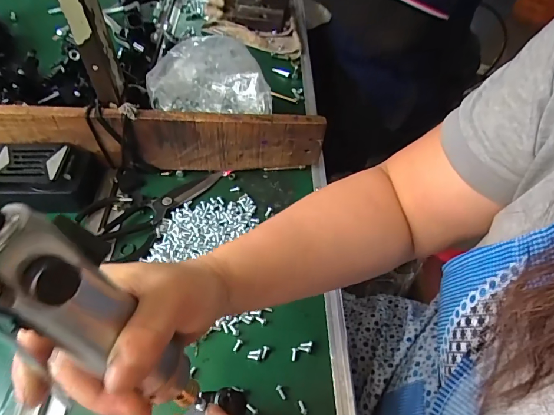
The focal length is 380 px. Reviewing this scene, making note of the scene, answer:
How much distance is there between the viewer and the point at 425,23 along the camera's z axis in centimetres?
66.9

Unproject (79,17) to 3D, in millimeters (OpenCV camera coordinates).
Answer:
(-201, -192, 378)

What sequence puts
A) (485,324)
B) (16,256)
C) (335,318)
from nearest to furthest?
(16,256)
(485,324)
(335,318)

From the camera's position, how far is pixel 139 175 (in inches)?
20.32

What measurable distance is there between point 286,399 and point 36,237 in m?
0.279

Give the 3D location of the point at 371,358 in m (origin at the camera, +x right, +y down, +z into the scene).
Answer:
(0.108, 0.175, 0.437)

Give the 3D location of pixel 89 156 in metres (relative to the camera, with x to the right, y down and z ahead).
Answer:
(-0.249, -0.067, 0.490)

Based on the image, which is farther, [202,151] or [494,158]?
[202,151]

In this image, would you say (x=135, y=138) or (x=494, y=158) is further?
(x=135, y=138)

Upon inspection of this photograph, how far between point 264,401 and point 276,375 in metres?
0.025

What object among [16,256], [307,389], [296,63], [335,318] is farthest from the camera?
[296,63]

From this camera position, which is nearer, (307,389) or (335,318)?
(307,389)

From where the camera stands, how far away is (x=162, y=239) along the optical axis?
0.450 metres

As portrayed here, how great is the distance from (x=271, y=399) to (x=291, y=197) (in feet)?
0.826

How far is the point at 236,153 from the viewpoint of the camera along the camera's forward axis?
495 millimetres

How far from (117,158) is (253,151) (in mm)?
186

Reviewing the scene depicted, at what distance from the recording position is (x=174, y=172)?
1.717 feet

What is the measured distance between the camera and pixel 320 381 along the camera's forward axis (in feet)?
1.159

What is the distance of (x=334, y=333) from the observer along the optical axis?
1.255 feet

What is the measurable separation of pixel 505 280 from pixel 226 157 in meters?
0.360

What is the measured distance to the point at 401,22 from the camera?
0.675 metres

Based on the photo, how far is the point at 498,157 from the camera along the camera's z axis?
246 millimetres

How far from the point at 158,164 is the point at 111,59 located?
13.9 cm
